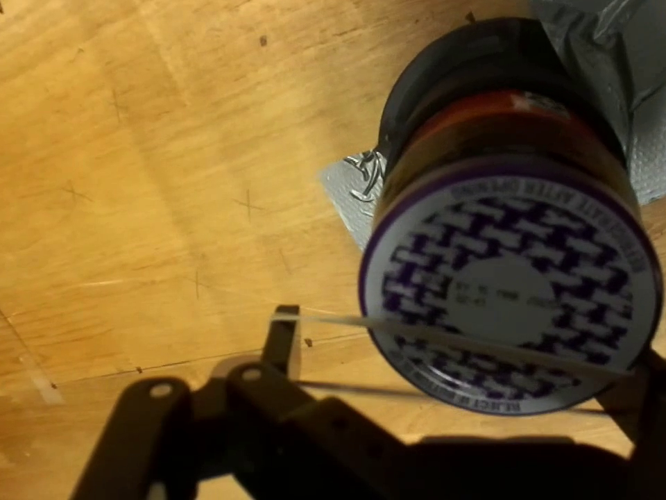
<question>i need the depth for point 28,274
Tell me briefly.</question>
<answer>Maybe 349 mm.</answer>
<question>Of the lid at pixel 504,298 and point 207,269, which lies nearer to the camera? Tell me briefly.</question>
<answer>Should be the lid at pixel 504,298.</answer>
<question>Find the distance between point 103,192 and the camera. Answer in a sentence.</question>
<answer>It's roughly 301 mm from the lens.</answer>
